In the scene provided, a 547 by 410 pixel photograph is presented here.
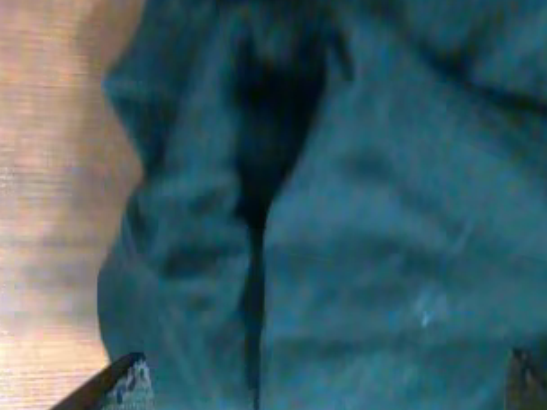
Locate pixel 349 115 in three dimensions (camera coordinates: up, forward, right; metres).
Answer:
(0.023, 0.150, 0.020)

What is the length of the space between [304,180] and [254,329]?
0.153ft

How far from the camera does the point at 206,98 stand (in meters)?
0.143

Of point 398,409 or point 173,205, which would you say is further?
point 398,409

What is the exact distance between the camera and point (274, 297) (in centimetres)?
16.9

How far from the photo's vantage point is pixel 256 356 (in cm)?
17.2

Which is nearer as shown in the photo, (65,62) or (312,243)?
(65,62)

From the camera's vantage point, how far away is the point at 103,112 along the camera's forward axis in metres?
0.146

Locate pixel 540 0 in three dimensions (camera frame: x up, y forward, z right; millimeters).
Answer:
(58, 155, 75)

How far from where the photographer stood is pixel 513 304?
19.4 centimetres

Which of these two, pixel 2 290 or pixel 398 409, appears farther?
pixel 398 409

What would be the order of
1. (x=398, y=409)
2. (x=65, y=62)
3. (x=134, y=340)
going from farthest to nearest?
1. (x=398, y=409)
2. (x=134, y=340)
3. (x=65, y=62)

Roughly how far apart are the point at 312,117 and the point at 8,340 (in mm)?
101

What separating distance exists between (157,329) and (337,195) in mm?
60

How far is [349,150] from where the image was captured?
0.507 feet

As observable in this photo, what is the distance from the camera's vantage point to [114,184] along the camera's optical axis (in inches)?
6.06

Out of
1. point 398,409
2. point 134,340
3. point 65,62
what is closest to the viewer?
point 65,62

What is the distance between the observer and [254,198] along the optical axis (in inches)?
6.18

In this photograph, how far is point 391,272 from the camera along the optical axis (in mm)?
177

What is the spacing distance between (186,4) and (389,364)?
0.126 meters

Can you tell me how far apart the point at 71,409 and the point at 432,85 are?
4.65 inches

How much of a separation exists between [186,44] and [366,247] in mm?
77

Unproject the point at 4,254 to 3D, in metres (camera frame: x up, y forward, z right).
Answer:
(-0.012, 0.156, -0.067)
